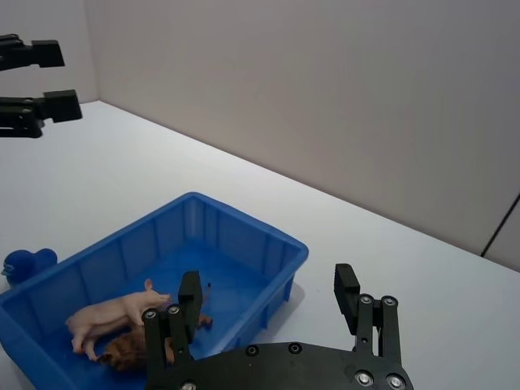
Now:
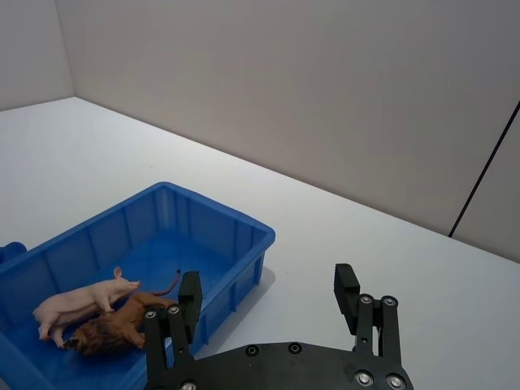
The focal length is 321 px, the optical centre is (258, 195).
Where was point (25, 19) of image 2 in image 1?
[58, 27]
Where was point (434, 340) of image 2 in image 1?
[475, 370]
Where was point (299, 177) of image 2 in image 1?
[325, 189]
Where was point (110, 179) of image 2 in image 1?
[137, 187]
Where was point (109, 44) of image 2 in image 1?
[137, 51]
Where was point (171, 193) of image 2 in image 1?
[200, 204]
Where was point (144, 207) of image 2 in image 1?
[174, 218]
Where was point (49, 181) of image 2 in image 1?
[78, 187]
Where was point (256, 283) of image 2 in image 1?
[285, 299]
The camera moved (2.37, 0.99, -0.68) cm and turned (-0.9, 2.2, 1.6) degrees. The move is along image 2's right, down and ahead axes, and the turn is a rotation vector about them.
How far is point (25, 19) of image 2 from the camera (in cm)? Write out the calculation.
Same point in image 1: (58, 27)
Lens distortion: small
With the camera's turn undone = (58, 27) rotated by (0.9, -2.2, -1.6) degrees = (34, 22)
Disparity in x = 34 − 25 = 9 px, too small to triangulate
Depth ≈ 73.7 cm
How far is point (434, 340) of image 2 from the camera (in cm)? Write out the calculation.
Same point in image 1: (475, 370)
Lens distortion: small
With the camera's turn undone = (475, 370) rotated by (0.9, -2.2, -1.6) degrees = (460, 354)
Disparity in x = 460 − 434 = 26 px
Pixels from centre = 460 − 258 = 202 px
Depth = (focal length × move right − pixels from centre × move ahead) ÷ disparity = (321 × 2.37 − 202 × (-0.68)) ÷ 26 = (760.77 − (-137.36)) ÷ 26 = 898.13 ÷ 26 = 34.5 cm
